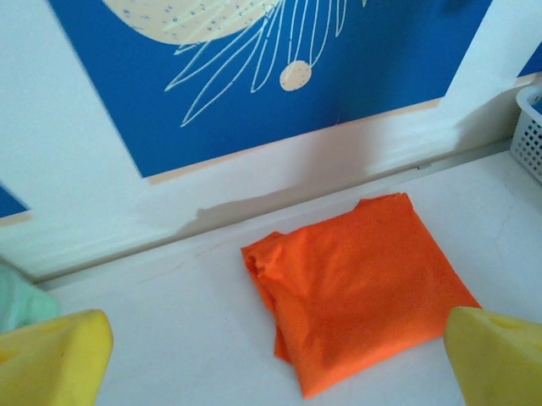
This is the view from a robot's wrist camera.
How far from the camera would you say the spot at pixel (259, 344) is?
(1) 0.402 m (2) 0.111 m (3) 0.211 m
(1)
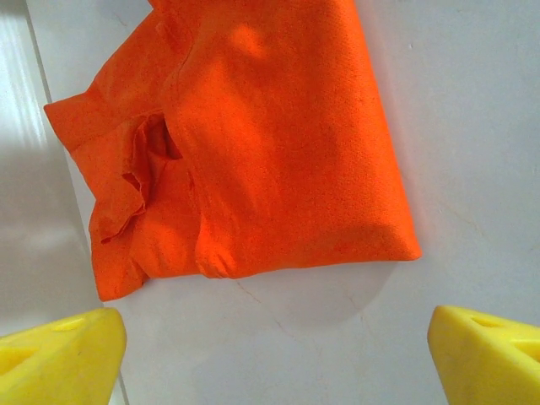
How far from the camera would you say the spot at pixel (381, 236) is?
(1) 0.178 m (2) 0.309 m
(1)
